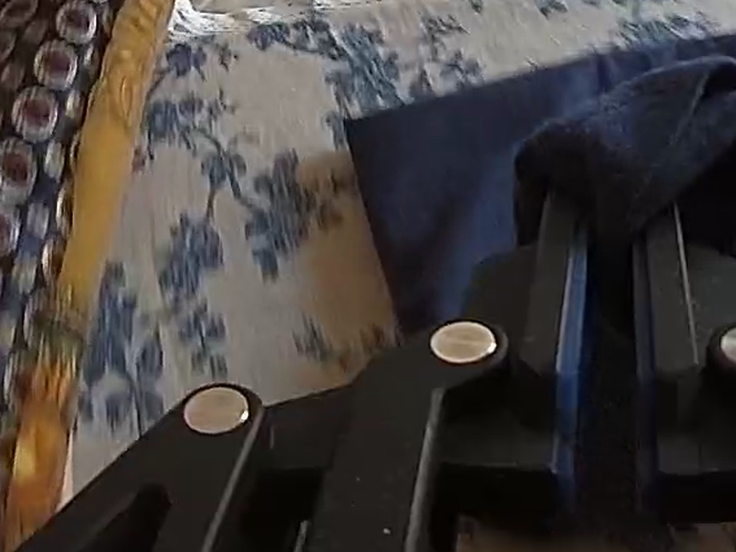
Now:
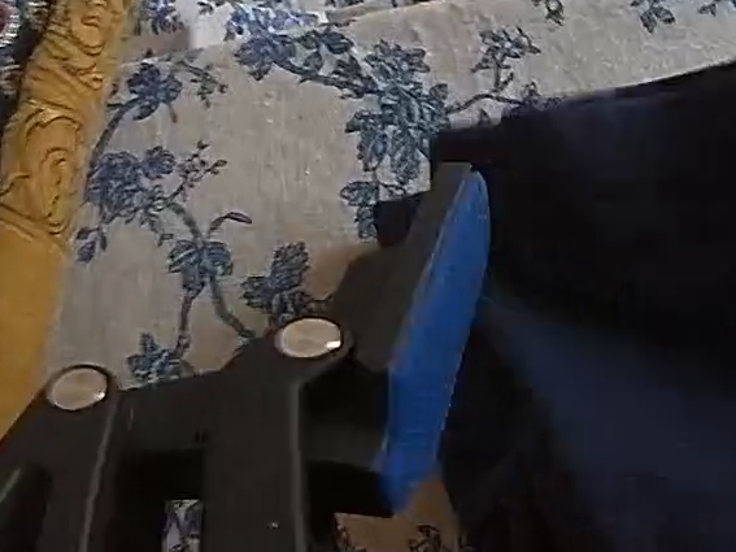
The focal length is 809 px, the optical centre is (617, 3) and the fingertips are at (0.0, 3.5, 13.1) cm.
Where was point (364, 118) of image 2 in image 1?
[338, 74]
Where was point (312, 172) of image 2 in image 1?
[302, 109]
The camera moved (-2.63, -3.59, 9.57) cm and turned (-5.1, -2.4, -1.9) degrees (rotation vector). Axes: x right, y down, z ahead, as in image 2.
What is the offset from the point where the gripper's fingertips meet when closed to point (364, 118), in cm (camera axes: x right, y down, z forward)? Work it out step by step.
Same point in image 1: (338, 74)
Lens distortion: small
Corrected for the turn = (338, 74) rotated by (5.1, 2.4, 1.9) degrees = (375, -7)
Parallax in y = -7 - 118 = -125 px
Pixels from centre = -7 - 3 = -10 px
Depth = (focal length * move down - pixels from centre * move ahead) / parallax = (809 * (-3.59) - (-10) * 9.57) / (-125) = (-2904.31 - (-95.7)) / (-125) = -2808.61 / (-125) = 22.5 cm
Right of the camera ~ -7.3 cm
Down from the camera ~ 3.3 cm
Offset = (right, down, depth) - fingertips = (-7.3, 3.3, 22.5) - (0.0, 3.5, 13.1) = (-7.3, -0.2, 9.4) cm
Would closing now pinch that exact spot? no
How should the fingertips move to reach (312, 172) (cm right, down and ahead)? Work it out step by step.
Same point in image 1: (302, 109)
Lens distortion: large, but it mostly cancels out here
Corrected for the turn = (302, 109) rotated by (5.1, 2.4, 1.9) degrees = (340, 26)
Parallax in y = 26 - 172 = -146 px
Pixels from centre = 26 - 3 = 23 px
Depth = (focal length * move down - pixels from centre * move ahead) / parallax = (809 * (-3.59) - 23 * 9.57) / (-146) = (-2904.31 - 220.11) / (-146) = -3124.42 / (-146) = 21.4 cm
Right of the camera ~ -8.6 cm
Down from the camera ~ 4.8 cm
Offset = (right, down, depth) - fingertips = (-8.6, 4.8, 21.4) - (0.0, 3.5, 13.1) = (-8.6, 1.3, 8.3) cm
Would closing now pinch that exact spot? no
